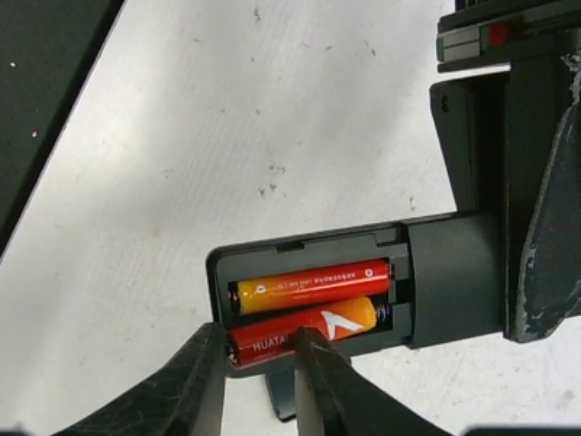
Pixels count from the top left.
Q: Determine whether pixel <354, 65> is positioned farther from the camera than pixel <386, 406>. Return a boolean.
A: True
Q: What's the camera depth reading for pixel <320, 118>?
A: About 35.7 cm.
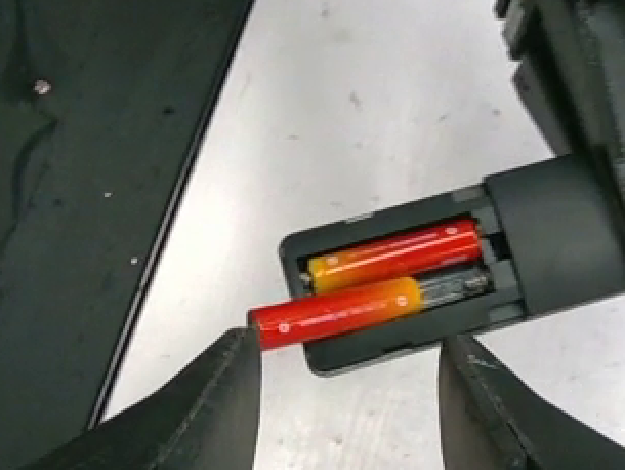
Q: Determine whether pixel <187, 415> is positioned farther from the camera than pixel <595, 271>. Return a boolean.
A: False
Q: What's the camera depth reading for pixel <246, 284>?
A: About 39.4 cm.
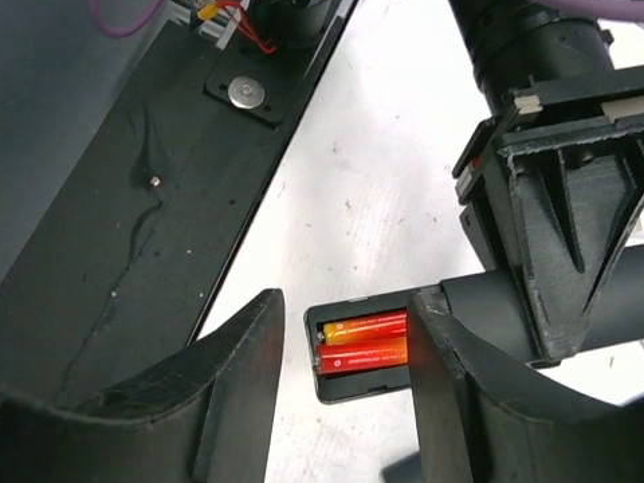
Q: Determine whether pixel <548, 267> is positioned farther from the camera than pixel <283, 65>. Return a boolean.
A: False
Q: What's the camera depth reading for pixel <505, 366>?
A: About 9.0 cm.
